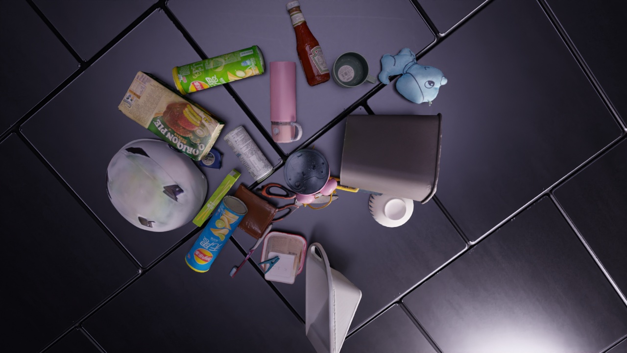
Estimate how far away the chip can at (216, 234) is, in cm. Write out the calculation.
Opposite edges: (239, 199), (192, 270)
Real span across the line of sight ~ 21.9 cm
Span in pixels = sqrt((239 - 192)**2 + (270 - 199)**2) = 85 px
Focal length ~ 450 px
Distance from the camera = focal length * real span / span in pixels = 450 * 21.9 / 85 = 115.9 cm
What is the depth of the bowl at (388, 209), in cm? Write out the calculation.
Opposite edges: (368, 210), (413, 210)
Real span across the line of sight ~ 11.7 cm
Span in pixels = 413 - 368 = 45 px
Distance from the camera = focal length * real span / span in pixels = 450 * 11.7 / 45 = 117.0 cm
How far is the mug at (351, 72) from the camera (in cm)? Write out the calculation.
Opposite edges: (332, 77), (376, 77)
Real span across the line of sight ~ 10.6 cm
Span in pixels = 376 - 332 = 44 px
Distance from the camera = focal length * real span / span in pixels = 450 * 10.6 / 44 = 108.4 cm
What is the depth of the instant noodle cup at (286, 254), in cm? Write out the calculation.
Opposite edges: (286, 233), (279, 282)
Real span across the line of sight ~ 13.0 cm
Span in pixels = sqrt((286 - 279)**2 + (282 - 233)**2) = 49 px
Distance from the camera = focal length * real span / span in pixels = 450 * 13.0 / 49 = 119.4 cm
